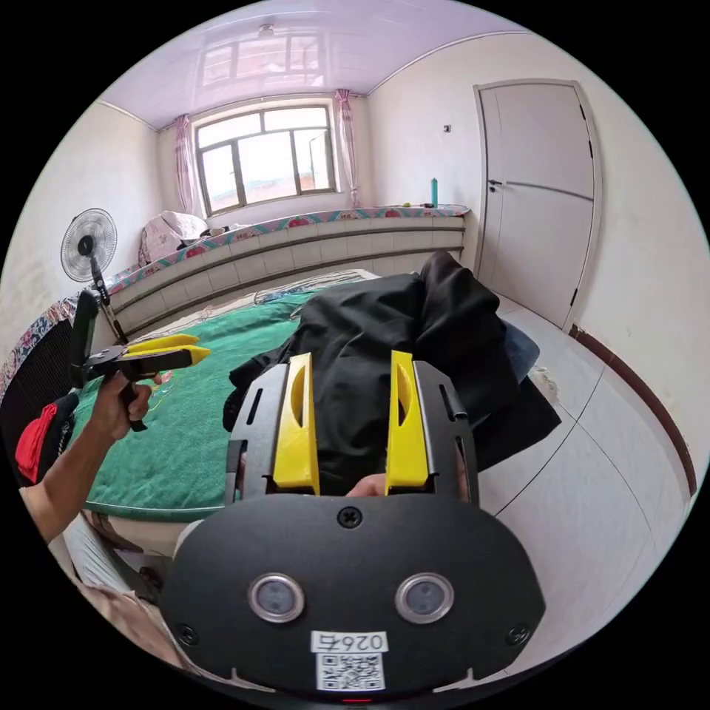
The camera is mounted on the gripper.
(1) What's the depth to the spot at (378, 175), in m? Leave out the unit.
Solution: 2.715
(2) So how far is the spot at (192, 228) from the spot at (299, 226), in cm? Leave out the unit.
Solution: 196.9
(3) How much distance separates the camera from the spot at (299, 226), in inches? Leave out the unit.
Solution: 55.2
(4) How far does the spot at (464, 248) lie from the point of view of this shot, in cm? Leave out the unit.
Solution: 195.8
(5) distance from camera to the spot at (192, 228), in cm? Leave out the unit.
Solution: 191.9
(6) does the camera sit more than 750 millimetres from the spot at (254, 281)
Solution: Yes
